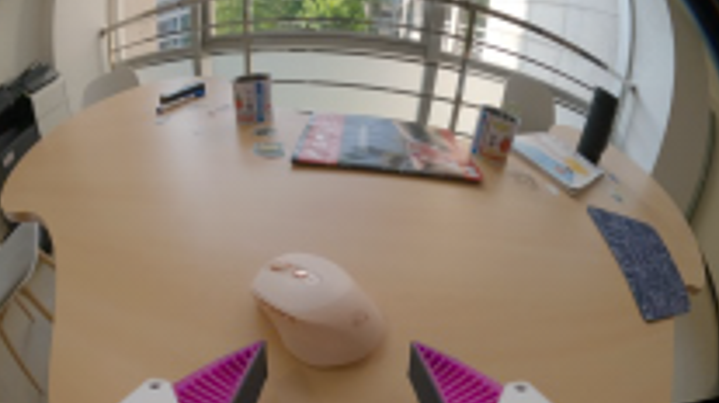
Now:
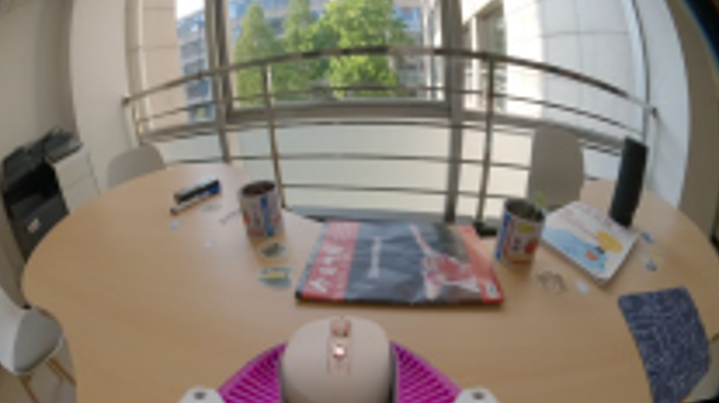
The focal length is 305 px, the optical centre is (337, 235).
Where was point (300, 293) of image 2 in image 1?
[296, 158]
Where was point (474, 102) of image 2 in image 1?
[450, 45]
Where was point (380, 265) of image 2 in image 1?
[368, 142]
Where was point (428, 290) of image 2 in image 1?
[414, 164]
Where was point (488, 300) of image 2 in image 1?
[469, 178]
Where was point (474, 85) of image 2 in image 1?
[452, 29]
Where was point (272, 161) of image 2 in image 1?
hidden
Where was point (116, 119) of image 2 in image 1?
[92, 50]
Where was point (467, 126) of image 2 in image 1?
[441, 66]
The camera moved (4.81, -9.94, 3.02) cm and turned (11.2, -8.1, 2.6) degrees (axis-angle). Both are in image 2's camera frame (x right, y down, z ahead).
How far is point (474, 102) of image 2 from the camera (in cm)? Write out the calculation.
In image 1: (450, 45)
Lens distortion: too large to triangulate
Depth ≈ 149.3 cm
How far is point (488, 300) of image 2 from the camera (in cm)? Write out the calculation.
In image 1: (469, 178)
Lens distortion: too large to triangulate
Depth ≈ 35.6 cm
